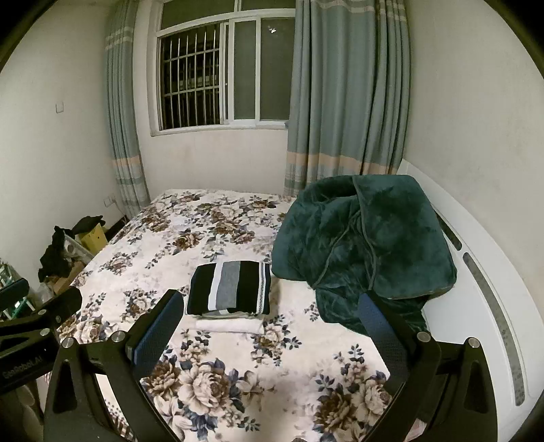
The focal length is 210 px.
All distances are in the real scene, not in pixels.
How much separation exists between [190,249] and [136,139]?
1506 millimetres

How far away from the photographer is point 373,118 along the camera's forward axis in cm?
117.7

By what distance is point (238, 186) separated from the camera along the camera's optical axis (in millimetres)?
1770

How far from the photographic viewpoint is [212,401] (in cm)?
44.9

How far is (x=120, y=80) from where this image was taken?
116.8cm

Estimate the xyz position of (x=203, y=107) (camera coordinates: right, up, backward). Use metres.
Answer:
(-0.613, 1.116, -1.610)

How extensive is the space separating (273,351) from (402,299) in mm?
551

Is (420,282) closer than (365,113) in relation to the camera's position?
Yes

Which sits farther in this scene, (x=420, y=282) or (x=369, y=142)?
(x=369, y=142)

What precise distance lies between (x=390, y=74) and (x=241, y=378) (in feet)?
6.028

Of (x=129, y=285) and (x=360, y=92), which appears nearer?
(x=129, y=285)

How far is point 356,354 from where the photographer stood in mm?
590

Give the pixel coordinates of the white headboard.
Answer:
[476, 289]

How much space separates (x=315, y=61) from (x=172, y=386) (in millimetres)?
1822

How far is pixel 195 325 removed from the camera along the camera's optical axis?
0.679m

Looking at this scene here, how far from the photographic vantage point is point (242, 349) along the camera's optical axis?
617 millimetres

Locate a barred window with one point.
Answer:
(221, 71)

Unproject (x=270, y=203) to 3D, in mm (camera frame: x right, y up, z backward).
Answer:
(1, 174, -1401)

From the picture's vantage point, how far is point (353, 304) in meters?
0.719
